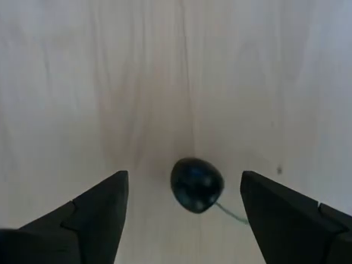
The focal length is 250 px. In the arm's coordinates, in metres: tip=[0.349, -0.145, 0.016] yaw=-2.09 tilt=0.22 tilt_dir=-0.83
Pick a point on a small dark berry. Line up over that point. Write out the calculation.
Small dark berry: at (197, 184)
Going straight down, the gripper lands at: (179, 181)
Error right in the picture: about 0.009 m
Error up in the picture: about -0.001 m
Picture right, in the arm's axes = (cos(yaw), sin(yaw)) = (cos(-2.09), sin(-2.09)) = (-0.496, -0.868)
Picture up, in the arm's axes = (-sin(yaw), cos(yaw)) = (0.868, -0.496)
Move = error right * picture right + error up * picture up = 0.009 * (-0.496, -0.868) + (-0.001) * (0.868, -0.496) = (-0.005, -0.007) m
Goal = tip + move = (0.349, -0.145) + (-0.005, -0.007) = (0.344, -0.152) m
Distance to move = sqrt((-0.005)^2 + (-0.007)^2) = 0.009 m
Already lined up (within 0.02 m)? 0.009 < 0.02, so yes
